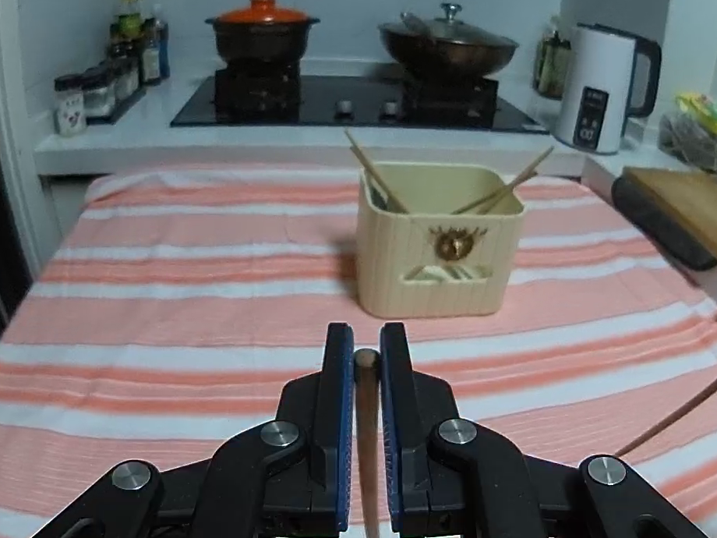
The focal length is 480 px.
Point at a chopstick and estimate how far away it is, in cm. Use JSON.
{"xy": [484, 200], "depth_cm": 52.1}
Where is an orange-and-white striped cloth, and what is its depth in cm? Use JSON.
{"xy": [194, 288], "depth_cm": 51.3}
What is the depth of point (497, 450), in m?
0.077
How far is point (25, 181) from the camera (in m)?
0.694
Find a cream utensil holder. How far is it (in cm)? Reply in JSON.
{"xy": [424, 263], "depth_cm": 46.8}
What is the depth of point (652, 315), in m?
0.504
